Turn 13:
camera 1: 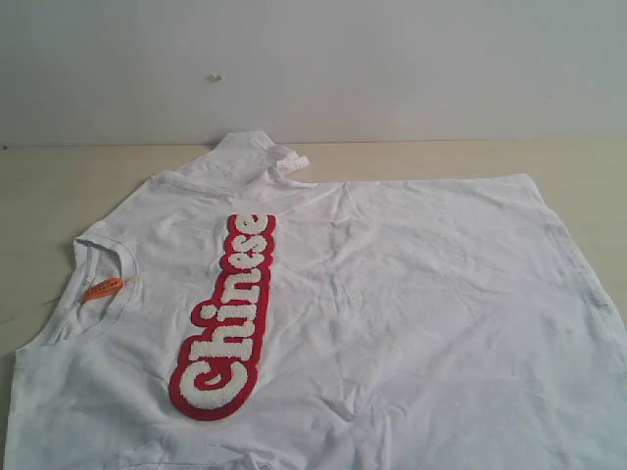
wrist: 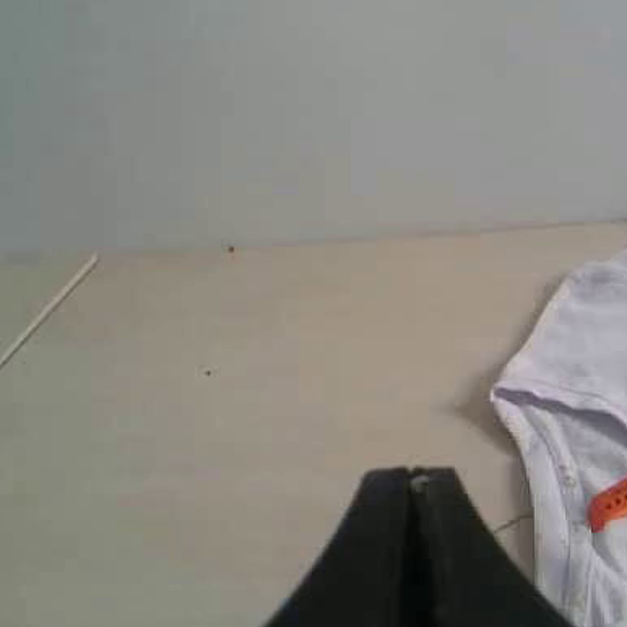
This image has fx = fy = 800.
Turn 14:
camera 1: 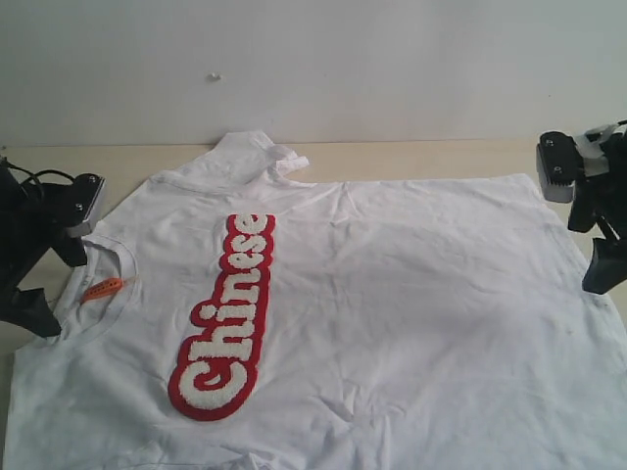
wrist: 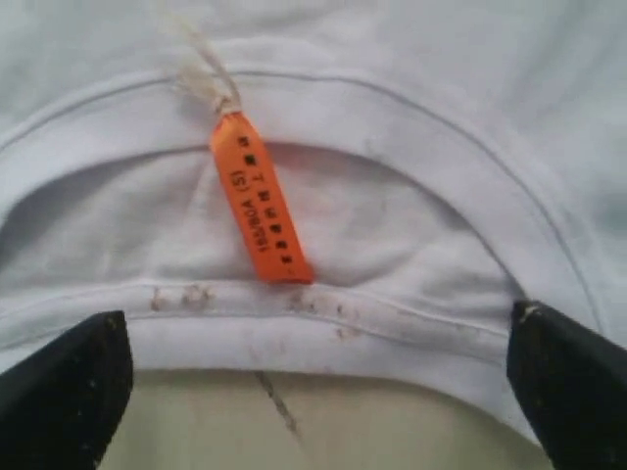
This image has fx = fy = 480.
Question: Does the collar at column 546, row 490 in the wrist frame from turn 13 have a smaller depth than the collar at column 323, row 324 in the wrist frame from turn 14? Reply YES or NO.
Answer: NO

